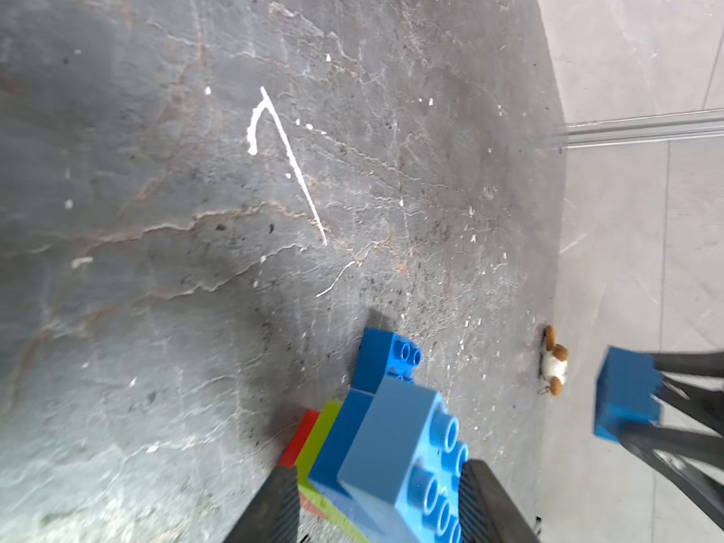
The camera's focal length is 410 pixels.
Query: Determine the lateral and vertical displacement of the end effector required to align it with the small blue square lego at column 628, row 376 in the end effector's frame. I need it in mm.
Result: right 121 mm and down 47 mm
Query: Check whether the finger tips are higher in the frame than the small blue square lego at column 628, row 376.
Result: no
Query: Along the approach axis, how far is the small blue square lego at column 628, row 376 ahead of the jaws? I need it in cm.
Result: around 8.9 cm
